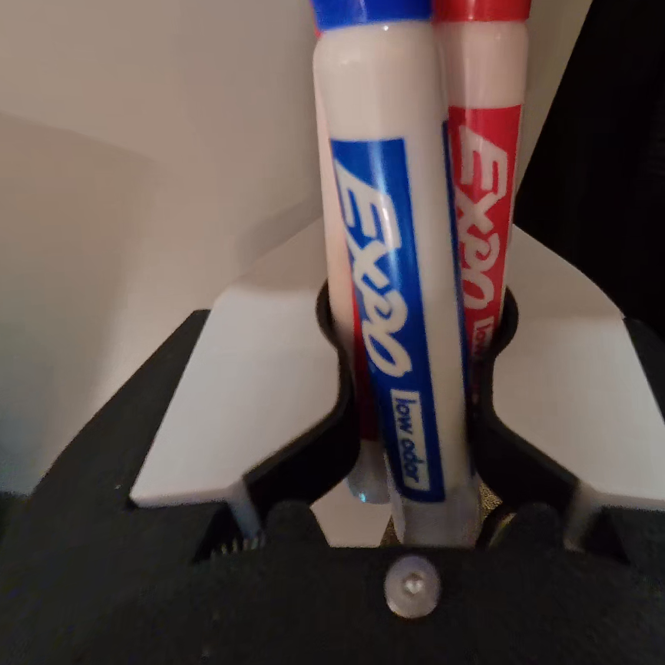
From where the picture was taken, the surface at column 428, row 320 is about 6.8 centimeters away.
From where the picture was taken, the surface at column 330, row 255 is about 8.3 centimeters away.
From where the picture was taken, the surface at column 344, row 199 is about 6.3 centimeters away.
From where the picture was taken, the surface at column 336, row 578 is about 5.6 centimeters away.
From where the picture was taken, the surface at column 521, row 462 is about 6.9 centimeters away.
From where the picture was taken, the surface at column 588, row 340 is about 8.1 centimeters away.
